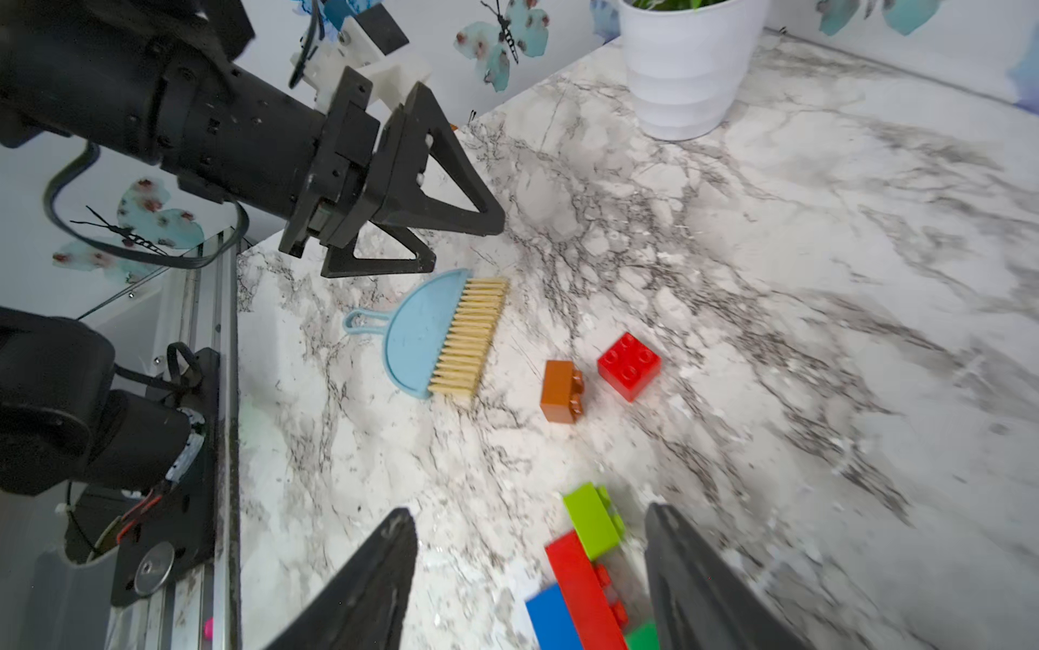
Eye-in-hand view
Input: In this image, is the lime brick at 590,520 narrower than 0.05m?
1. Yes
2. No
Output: 1.
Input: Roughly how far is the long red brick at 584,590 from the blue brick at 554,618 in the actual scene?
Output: 0.019m.
